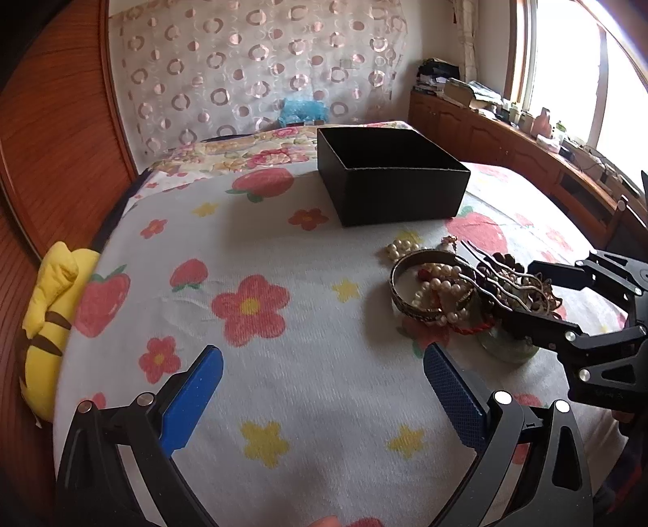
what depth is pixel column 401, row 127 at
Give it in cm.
119.2cm

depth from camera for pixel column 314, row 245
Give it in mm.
202mm

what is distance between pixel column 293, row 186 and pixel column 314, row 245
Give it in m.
0.105m

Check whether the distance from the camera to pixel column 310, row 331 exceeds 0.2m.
No

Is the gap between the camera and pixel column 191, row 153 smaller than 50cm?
No

